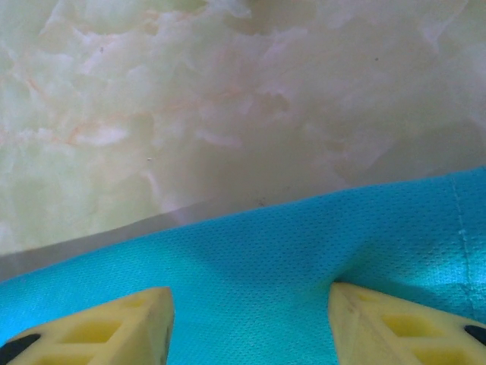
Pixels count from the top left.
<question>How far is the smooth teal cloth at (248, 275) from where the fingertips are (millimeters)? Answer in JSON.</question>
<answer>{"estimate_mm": 10}</answer>
